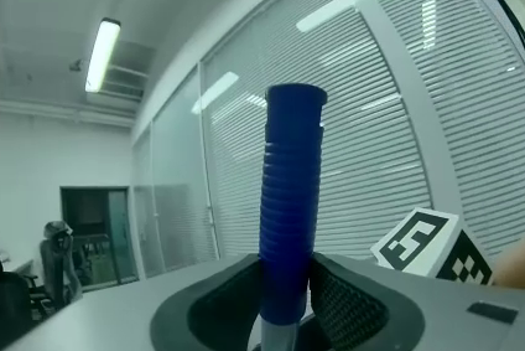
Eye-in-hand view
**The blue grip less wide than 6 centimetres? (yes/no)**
Yes

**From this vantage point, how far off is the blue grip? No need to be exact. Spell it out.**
Eight centimetres

